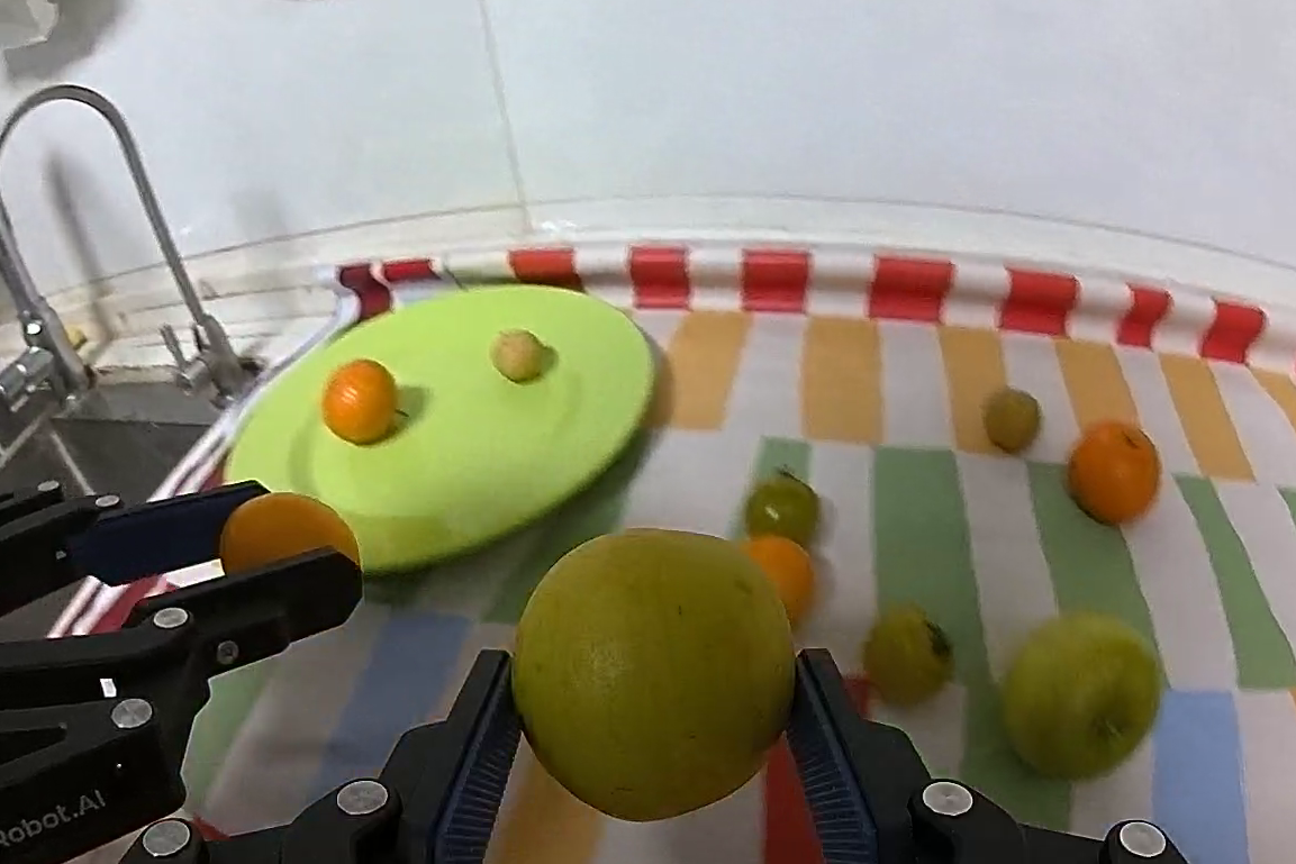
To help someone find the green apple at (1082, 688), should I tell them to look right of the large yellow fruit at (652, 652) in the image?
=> yes
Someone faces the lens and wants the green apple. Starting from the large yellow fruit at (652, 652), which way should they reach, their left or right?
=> left
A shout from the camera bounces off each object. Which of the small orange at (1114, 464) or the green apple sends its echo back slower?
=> the small orange
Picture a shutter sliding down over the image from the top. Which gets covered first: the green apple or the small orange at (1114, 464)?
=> the small orange
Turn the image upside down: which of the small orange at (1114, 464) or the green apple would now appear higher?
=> the green apple
